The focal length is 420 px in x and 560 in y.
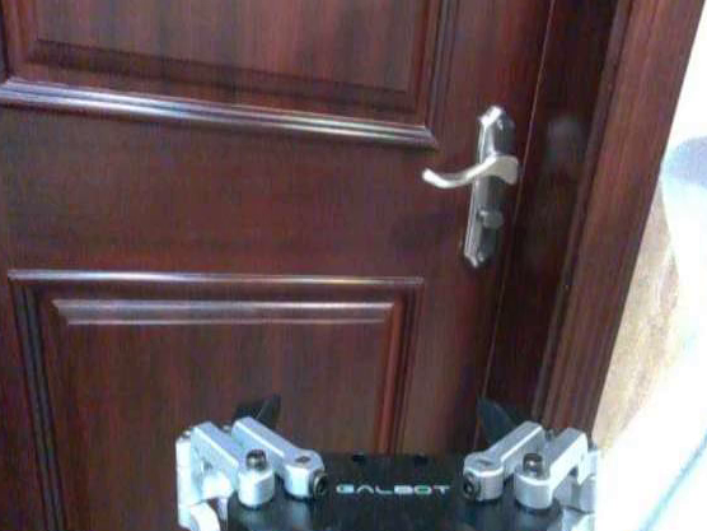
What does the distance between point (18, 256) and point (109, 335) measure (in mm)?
100

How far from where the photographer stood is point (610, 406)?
1.633 feet

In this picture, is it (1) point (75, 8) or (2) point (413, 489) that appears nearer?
(2) point (413, 489)

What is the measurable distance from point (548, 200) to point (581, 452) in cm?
36.4

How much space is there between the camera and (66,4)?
1.194 ft

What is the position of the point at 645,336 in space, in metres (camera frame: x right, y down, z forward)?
(0.345, 0.063, 0.479)

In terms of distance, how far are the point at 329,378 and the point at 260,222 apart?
0.575ft

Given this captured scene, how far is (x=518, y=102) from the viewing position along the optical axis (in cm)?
47.8

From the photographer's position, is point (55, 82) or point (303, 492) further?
point (55, 82)

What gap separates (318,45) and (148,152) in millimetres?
188

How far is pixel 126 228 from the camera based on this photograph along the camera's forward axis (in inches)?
16.67

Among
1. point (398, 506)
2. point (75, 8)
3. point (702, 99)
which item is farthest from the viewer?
point (702, 99)

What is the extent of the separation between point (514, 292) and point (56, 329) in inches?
20.59

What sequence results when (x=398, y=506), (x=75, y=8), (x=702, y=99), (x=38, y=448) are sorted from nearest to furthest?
(x=398, y=506) → (x=75, y=8) → (x=702, y=99) → (x=38, y=448)

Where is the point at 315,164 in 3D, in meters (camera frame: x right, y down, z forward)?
(-0.041, -0.082, 0.448)

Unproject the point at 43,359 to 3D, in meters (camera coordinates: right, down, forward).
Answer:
(-0.329, 0.075, 0.438)

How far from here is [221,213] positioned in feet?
1.44

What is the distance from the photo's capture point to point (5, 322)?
16.51 inches

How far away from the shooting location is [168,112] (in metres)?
0.41

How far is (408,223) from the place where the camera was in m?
0.49

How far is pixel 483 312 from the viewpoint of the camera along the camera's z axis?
546 millimetres

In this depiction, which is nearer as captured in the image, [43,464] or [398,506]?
[398,506]

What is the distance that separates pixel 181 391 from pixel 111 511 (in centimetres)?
15.1
